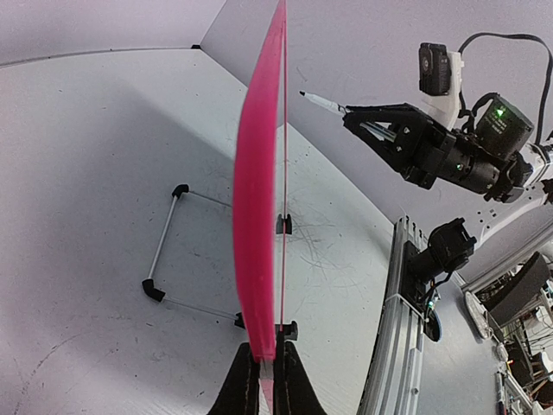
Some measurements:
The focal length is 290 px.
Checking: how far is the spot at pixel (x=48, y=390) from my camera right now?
Depth: 0.150 m.
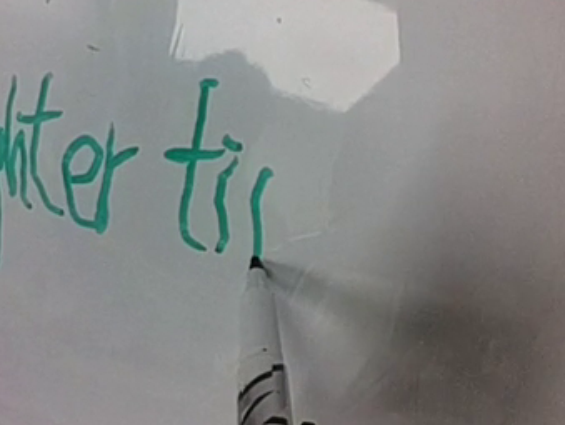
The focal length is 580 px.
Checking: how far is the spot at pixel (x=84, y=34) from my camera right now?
Depth: 0.129 m.
